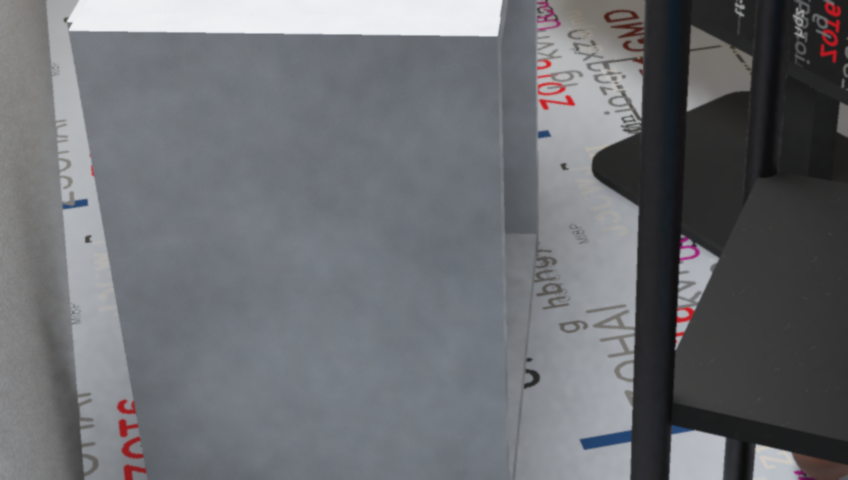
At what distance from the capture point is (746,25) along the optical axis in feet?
3.893

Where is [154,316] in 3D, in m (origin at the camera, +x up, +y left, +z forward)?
(-0.039, 0.136, 0.889)

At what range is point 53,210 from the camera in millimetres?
1137

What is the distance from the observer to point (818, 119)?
1.184m

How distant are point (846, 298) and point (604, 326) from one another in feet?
1.234

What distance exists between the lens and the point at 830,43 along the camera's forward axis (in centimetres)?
112.6

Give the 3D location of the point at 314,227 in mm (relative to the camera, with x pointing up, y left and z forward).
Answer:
(6, 53, 847)

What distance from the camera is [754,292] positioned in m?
0.755

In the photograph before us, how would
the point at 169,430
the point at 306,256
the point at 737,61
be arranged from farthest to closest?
the point at 737,61 → the point at 169,430 → the point at 306,256

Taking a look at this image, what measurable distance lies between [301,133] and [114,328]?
0.368 m

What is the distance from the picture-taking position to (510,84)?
111.2cm

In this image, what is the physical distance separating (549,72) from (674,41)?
0.794 meters

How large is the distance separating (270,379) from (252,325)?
35 mm

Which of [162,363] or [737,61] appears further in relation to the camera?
[737,61]

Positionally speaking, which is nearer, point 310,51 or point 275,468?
point 310,51

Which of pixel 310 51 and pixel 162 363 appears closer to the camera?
pixel 310 51

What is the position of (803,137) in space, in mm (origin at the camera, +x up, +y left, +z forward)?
(70, -258, 1195)

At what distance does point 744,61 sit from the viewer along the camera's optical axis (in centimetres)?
139.3

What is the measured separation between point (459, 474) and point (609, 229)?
12.90 inches

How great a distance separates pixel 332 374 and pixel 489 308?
93 millimetres

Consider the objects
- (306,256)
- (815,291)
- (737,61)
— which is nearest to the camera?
(815,291)

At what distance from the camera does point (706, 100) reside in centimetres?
134.6

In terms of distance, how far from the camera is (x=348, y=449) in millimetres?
926
